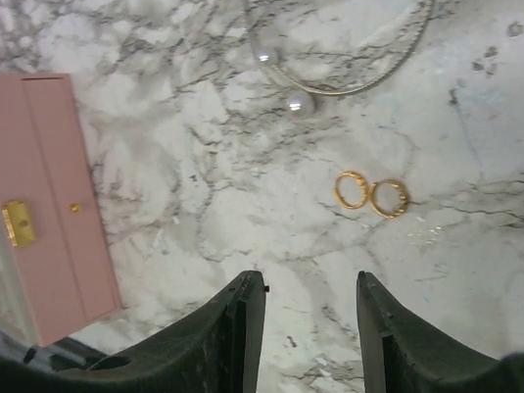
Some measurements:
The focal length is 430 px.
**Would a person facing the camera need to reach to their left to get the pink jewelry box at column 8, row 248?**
No.

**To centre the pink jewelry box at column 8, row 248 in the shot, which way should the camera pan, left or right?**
Left.

